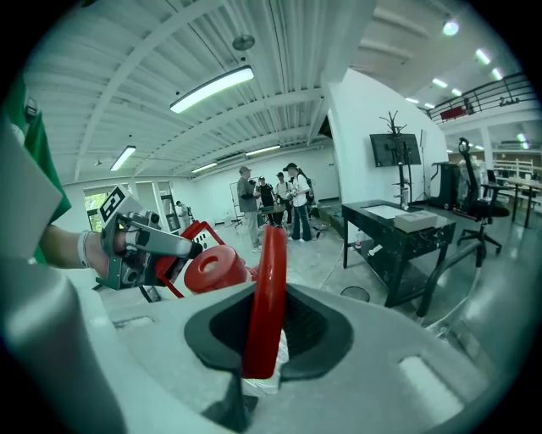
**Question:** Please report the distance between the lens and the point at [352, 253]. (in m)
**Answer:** 1.76

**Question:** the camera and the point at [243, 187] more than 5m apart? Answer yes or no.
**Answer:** no

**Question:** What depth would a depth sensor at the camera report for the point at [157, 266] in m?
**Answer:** 0.13

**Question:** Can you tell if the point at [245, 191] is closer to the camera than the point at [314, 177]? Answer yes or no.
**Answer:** yes

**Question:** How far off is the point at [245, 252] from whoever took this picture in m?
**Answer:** 2.57

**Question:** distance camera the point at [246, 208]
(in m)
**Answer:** 2.35

